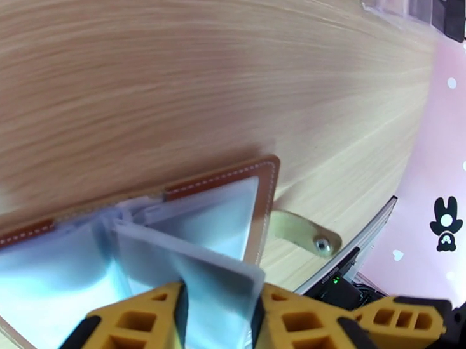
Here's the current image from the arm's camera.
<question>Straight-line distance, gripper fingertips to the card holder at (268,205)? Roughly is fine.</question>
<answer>Around 7 centimeters</answer>
